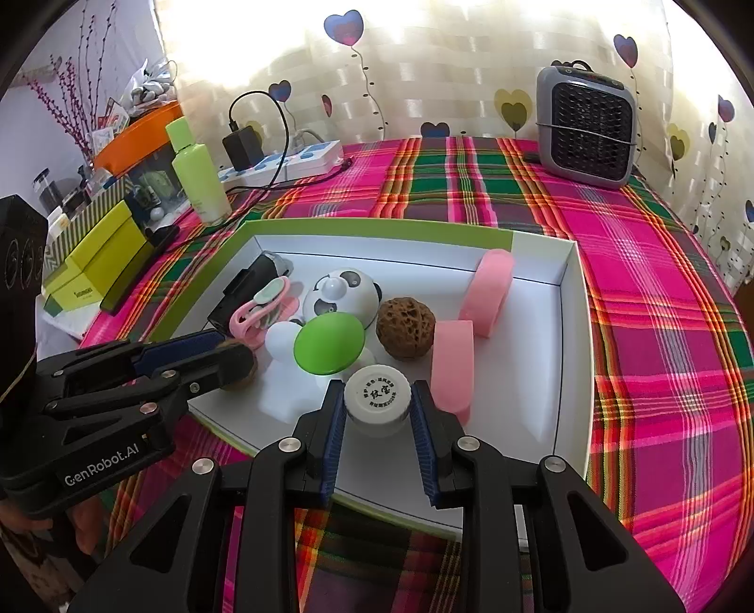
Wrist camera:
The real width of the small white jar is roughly 26 mm.
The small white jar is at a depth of 107 mm.
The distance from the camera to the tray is 115 mm.
